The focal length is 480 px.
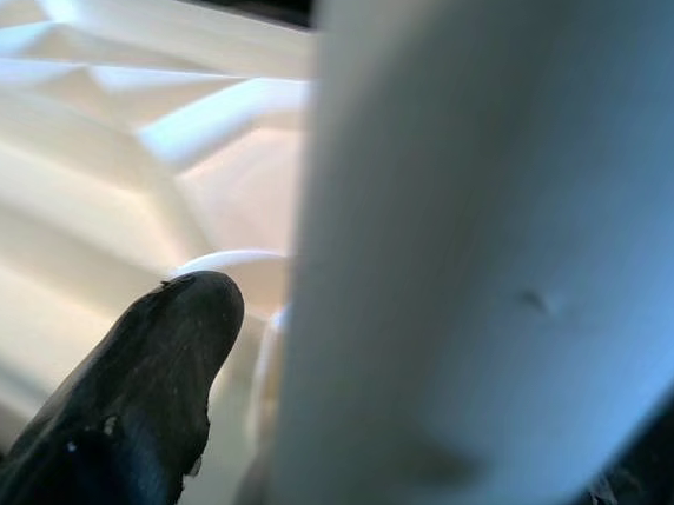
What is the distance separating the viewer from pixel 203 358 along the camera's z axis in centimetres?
7.9

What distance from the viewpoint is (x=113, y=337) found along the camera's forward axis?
74mm

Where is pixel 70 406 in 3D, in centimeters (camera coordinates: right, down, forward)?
(-3.4, 2.0, 6.0)

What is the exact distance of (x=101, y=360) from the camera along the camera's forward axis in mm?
67

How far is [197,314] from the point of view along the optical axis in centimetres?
7.9

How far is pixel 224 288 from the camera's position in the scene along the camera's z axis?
9.7 centimetres

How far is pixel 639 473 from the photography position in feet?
0.20

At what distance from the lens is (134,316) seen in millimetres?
77

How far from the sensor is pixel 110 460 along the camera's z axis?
58 mm

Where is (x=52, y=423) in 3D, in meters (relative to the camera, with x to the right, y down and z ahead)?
(-0.036, 0.022, 0.060)

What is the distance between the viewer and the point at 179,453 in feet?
0.21

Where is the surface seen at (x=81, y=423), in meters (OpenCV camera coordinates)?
(-0.031, 0.021, 0.058)
